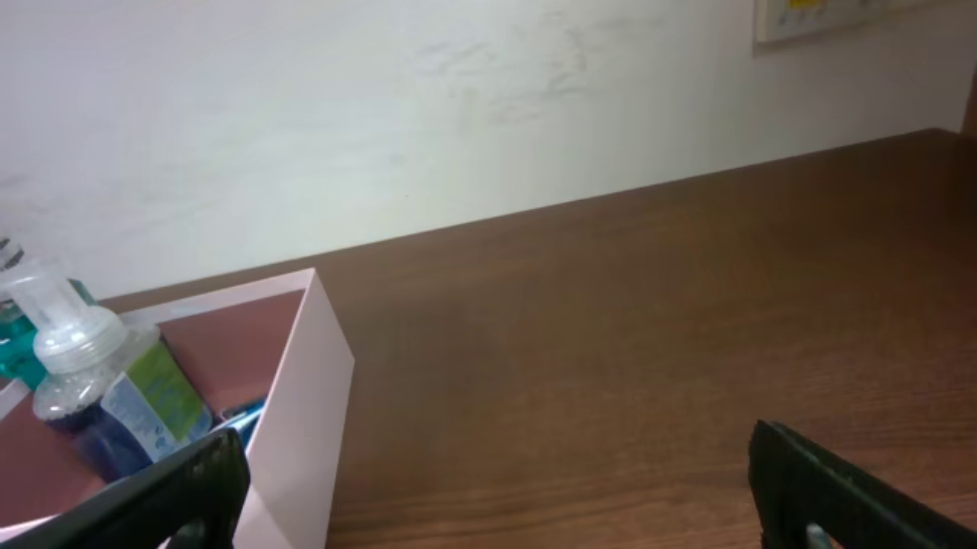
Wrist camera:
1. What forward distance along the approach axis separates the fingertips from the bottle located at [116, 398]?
around 15.9 cm
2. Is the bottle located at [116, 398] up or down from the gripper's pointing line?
down
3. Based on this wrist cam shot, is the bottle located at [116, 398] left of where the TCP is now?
yep
